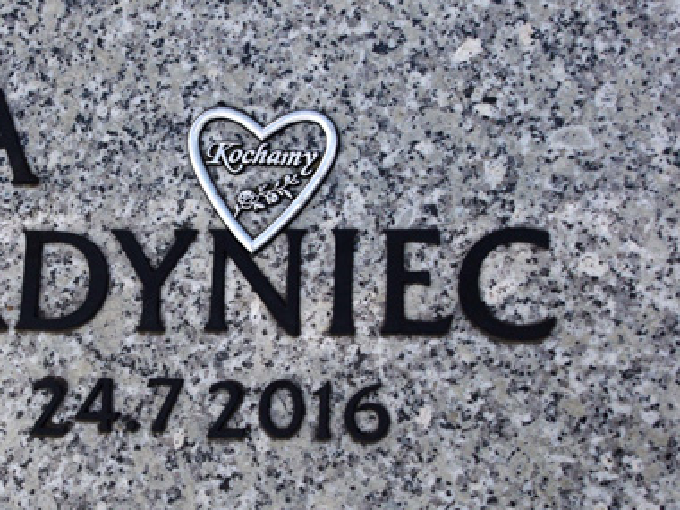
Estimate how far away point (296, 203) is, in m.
0.78
